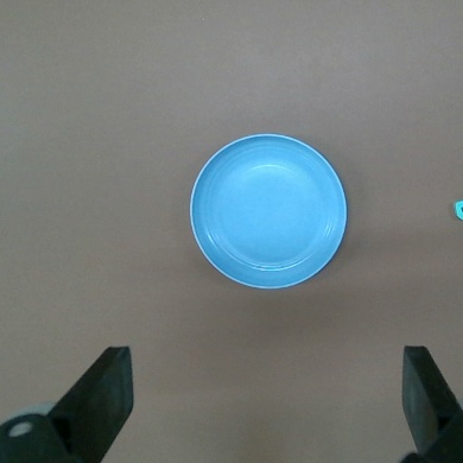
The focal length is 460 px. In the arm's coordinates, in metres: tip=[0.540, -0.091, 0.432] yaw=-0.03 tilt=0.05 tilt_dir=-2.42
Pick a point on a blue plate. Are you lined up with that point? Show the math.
Blue plate: at (268, 207)
Going straight down, the gripper lands at: (303, 189)
Error right in the picture ≈ -0.045 m
Error up in the picture ≈ -0.021 m
Picture right, in the arm's axes = (cos(yaw), sin(yaw)) = (cos(-0.03), sin(-0.03)) = (1.000, -0.030)
Picture up, in the arm's axes = (-sin(yaw), cos(yaw)) = (0.030, 1.000)
Move = error right × picture right + error up × picture up = -0.045 × (1.000, -0.030) + (-0.021) × (0.030, 1.000) = (-0.046, -0.020) m
Target = tip + move = (0.540, -0.091) + (-0.046, -0.020) = (0.494, -0.111) m
Distance to move = √((-0.046)² + (-0.020)²) = 0.050 m
Lined up (within 0.02 m)? 0.050 ≥ 0.02, so no
